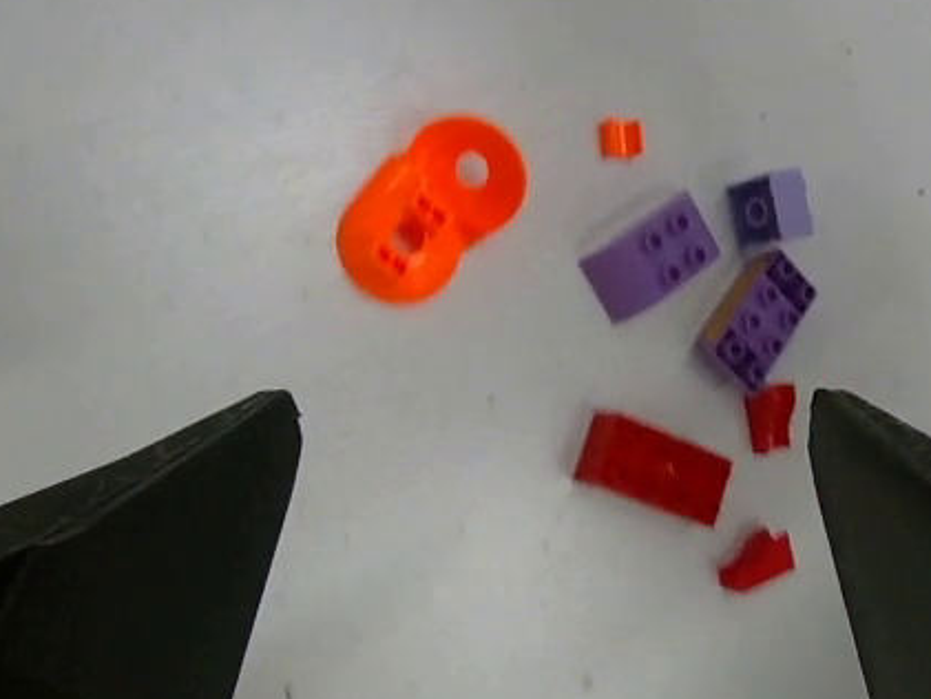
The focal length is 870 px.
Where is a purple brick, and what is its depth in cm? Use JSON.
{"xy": [666, 248], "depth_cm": 36.4}
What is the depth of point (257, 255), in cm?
30.3
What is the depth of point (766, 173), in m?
0.418
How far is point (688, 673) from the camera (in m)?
0.380
